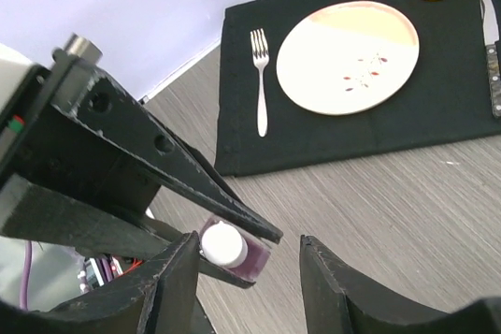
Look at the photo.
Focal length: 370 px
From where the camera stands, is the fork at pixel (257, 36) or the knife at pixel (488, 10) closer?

The knife

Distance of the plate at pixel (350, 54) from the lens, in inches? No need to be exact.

22 inches

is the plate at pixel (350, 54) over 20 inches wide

Nope

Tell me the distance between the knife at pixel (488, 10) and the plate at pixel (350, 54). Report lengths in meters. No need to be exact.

0.19 meters

